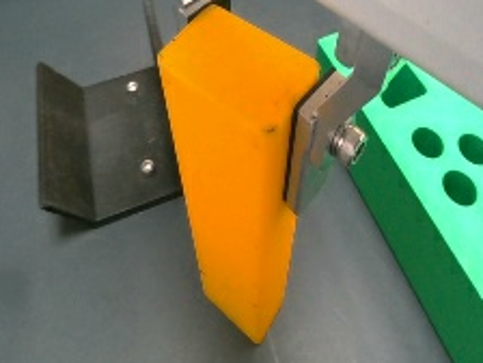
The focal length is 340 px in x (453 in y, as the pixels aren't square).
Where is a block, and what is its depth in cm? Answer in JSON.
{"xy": [233, 89], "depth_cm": 12.1}
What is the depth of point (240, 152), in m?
0.126
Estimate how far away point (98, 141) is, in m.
0.291
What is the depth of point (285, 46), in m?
0.128
